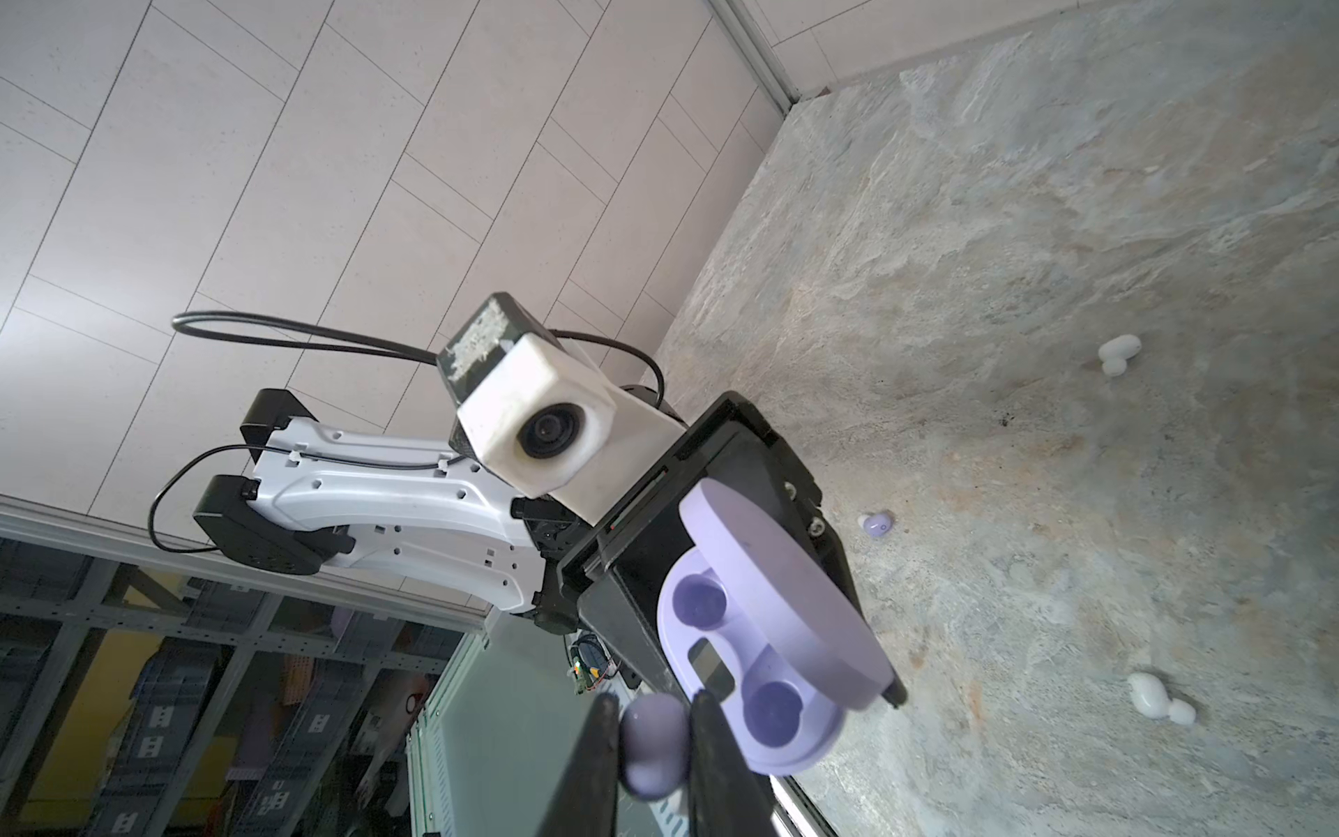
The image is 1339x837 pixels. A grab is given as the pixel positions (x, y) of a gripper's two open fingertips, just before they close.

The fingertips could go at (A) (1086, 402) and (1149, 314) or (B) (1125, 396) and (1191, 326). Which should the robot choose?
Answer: A

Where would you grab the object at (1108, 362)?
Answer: [[1085, 349], [1151, 368]]

